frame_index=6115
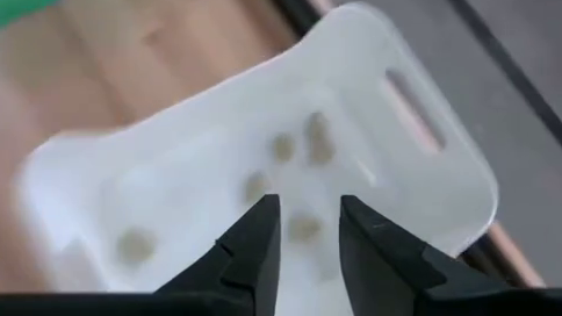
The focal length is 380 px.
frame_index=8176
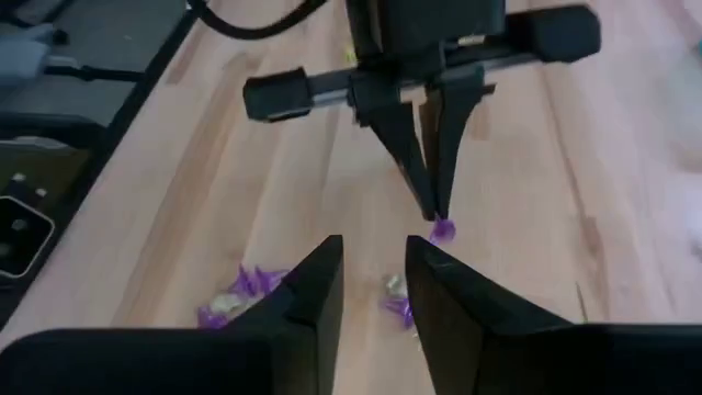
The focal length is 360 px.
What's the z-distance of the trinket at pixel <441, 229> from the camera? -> 20.5 centimetres
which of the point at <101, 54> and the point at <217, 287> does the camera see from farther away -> the point at <101, 54>
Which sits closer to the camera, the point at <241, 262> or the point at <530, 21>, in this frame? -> the point at <530, 21>
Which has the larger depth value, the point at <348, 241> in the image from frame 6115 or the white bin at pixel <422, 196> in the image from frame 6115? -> the white bin at pixel <422, 196> in the image from frame 6115
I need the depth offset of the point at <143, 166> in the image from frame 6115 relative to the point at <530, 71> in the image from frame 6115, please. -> -118.8 centimetres
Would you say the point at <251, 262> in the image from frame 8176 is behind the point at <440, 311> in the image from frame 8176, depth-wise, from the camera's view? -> yes
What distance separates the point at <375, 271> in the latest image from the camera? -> 23.6 centimetres
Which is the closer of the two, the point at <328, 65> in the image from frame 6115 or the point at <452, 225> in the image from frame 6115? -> the point at <452, 225> in the image from frame 6115
